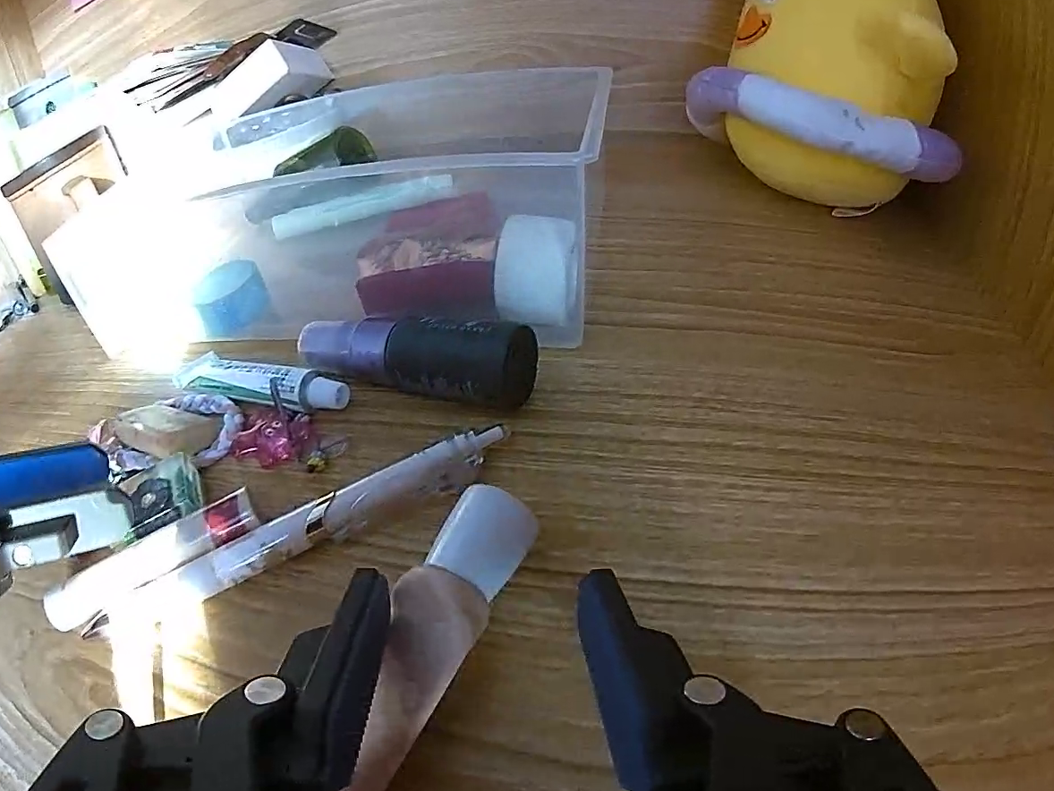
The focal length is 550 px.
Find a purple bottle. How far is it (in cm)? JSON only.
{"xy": [419, 358], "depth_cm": 17.0}
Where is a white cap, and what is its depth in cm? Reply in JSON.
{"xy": [485, 538], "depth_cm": 12.8}
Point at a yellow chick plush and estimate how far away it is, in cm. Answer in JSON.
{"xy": [839, 87], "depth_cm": 17.1}
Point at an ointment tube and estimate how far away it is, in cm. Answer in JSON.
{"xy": [267, 380], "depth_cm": 18.7}
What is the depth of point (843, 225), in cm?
23.7
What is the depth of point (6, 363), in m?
0.29
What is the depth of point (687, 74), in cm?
31.1
